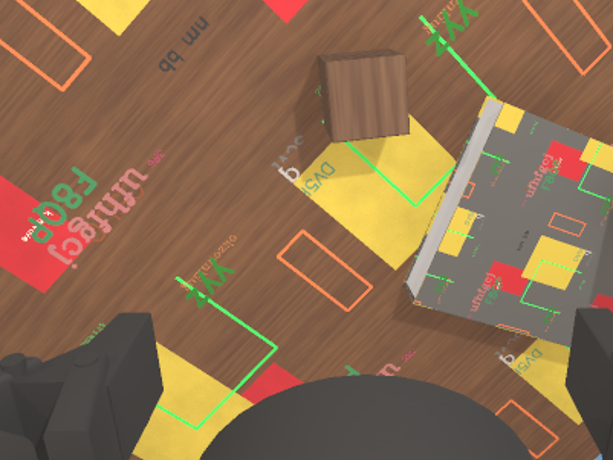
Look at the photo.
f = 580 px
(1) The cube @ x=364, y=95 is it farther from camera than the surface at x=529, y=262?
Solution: nope
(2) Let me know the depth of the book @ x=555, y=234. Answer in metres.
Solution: 0.375
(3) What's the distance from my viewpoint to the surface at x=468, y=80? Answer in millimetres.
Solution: 362
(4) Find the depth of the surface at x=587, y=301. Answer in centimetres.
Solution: 39.8
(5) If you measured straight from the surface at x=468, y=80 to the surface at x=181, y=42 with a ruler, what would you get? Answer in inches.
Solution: 7.0
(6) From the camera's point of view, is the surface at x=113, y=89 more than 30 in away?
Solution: nope
